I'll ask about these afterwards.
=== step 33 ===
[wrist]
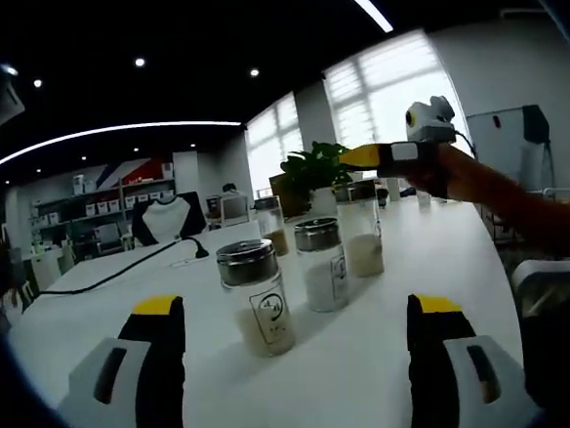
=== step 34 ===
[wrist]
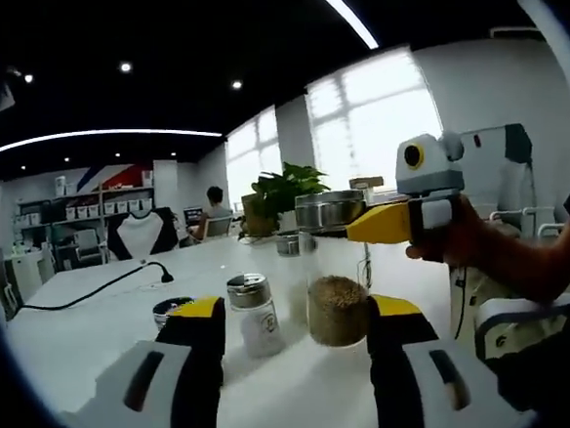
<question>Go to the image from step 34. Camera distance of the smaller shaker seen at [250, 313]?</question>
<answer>approx. 7.1 inches</answer>
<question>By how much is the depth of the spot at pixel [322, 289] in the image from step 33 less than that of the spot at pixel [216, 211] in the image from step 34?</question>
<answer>94.3 inches</answer>
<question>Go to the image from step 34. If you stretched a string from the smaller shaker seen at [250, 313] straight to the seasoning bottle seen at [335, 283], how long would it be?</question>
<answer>approx. 3.8 inches</answer>
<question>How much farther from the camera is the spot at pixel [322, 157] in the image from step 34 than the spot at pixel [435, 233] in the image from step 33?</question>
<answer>93.5 inches</answer>
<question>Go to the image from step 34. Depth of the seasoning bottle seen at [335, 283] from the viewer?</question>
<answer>approx. 5.1 inches</answer>
